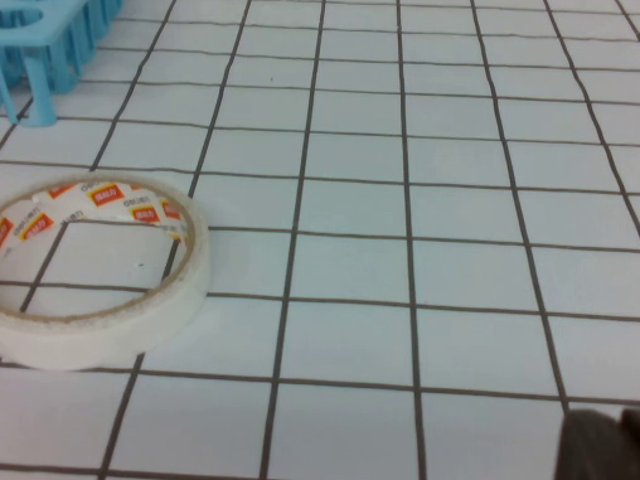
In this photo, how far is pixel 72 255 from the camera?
11.99 inches

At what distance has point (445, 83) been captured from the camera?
0.424 meters

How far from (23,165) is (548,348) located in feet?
0.798

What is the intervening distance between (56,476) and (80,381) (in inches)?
1.44

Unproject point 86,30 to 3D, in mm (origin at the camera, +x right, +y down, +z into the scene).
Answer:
(-130, -116, 424)

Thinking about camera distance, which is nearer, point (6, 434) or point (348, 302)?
point (6, 434)

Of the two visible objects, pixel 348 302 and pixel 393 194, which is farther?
pixel 393 194

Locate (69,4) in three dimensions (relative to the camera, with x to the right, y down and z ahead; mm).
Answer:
(-125, -118, 382)

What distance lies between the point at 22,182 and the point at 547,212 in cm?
23.4

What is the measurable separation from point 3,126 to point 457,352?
0.816ft

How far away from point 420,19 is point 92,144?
0.229 metres

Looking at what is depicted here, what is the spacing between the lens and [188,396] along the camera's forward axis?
252 mm

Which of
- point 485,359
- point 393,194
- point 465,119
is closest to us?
point 485,359

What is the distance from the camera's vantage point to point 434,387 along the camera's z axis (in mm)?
261

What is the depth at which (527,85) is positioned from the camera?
1.398 ft

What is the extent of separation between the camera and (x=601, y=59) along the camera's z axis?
1.483ft

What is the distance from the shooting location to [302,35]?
18.20 inches

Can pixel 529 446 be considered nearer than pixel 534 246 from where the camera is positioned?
Yes

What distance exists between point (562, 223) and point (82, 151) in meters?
0.223

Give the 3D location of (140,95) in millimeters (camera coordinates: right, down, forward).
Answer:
(-95, -77, 402)

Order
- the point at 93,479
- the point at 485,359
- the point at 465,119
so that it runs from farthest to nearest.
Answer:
the point at 465,119
the point at 485,359
the point at 93,479

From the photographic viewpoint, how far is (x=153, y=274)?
0.978 ft

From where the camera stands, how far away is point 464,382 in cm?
26.3
